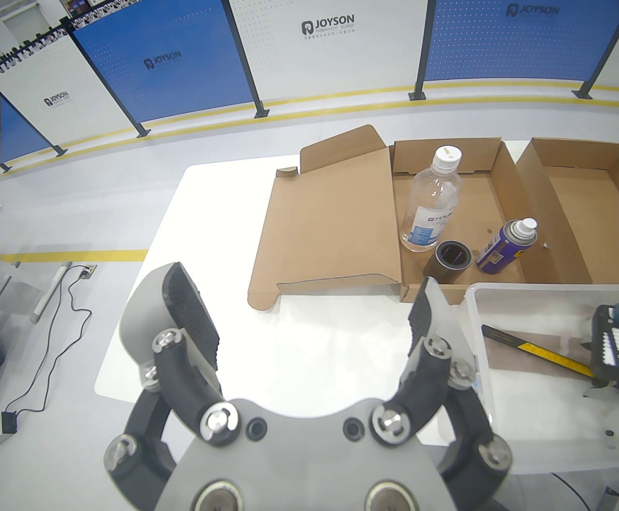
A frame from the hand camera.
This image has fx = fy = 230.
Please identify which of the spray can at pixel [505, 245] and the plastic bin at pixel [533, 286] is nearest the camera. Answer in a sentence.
Between the spray can at pixel [505, 245] and the plastic bin at pixel [533, 286], the one closer to the camera is the plastic bin.

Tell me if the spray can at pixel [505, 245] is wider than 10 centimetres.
no

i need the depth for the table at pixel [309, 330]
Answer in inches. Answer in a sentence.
The distance from the camera to the table at pixel [309, 330] is 15.3 inches.

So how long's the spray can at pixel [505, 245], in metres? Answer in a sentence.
In the real world, the longest dimension of the spray can at pixel [505, 245] is about 0.113 metres.

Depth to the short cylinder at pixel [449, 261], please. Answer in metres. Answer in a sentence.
The estimated depth of the short cylinder at pixel [449, 261] from the camera is 0.345 metres.

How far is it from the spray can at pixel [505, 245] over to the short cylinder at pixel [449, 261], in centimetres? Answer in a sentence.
A string stretched from the spray can at pixel [505, 245] to the short cylinder at pixel [449, 261] would measure 7.3 centimetres.

